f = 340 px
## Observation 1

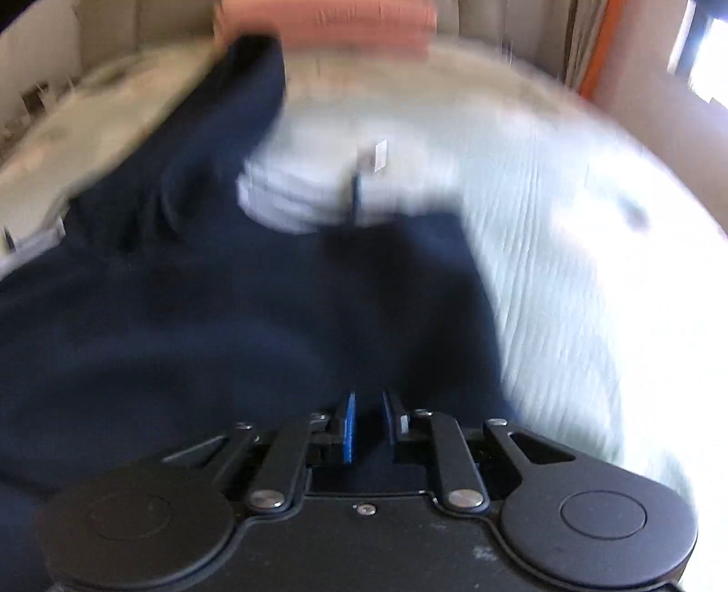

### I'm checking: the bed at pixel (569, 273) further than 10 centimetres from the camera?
yes

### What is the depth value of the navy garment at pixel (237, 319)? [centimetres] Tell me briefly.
About 15.8 centimetres.

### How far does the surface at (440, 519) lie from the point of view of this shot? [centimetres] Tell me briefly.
5.4 centimetres from the camera.

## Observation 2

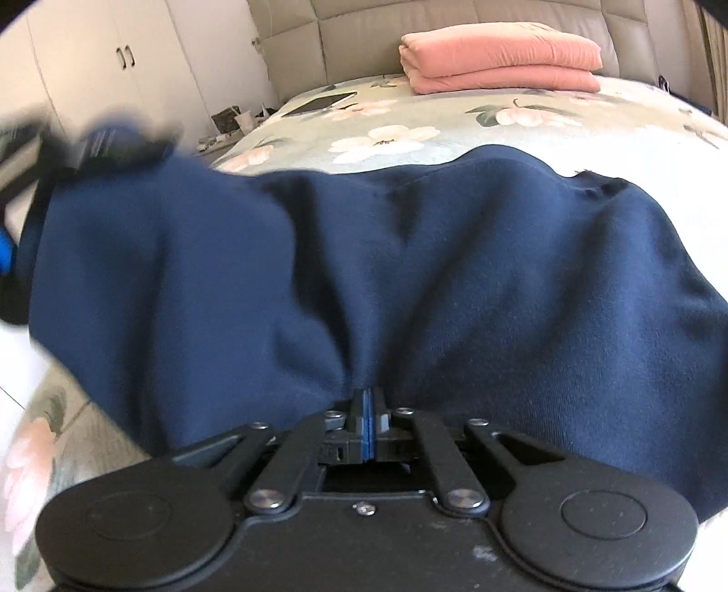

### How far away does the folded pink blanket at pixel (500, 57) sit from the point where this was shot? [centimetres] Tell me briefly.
It's roughly 73.5 centimetres from the lens.

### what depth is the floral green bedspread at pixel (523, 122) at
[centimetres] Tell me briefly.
Its depth is about 52.5 centimetres.

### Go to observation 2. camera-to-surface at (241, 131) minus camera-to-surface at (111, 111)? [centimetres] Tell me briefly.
51.9 centimetres more distance.

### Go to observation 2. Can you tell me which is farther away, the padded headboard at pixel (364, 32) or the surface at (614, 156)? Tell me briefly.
The padded headboard at pixel (364, 32), it's more distant.

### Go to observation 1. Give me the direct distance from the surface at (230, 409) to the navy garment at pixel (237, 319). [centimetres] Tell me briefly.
Around 4.6 centimetres, point to point.

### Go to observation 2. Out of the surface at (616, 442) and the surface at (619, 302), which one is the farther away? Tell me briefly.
It would be the surface at (619, 302).

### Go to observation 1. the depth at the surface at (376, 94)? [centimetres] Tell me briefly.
Maybe 53.9 centimetres.

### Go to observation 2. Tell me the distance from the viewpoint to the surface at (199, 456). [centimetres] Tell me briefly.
It's about 7.2 centimetres away.

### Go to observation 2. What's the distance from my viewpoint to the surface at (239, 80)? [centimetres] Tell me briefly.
Estimated at 141.3 centimetres.

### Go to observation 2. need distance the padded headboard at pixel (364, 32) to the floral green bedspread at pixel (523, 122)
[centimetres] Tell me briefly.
Straight line: 106.6 centimetres.

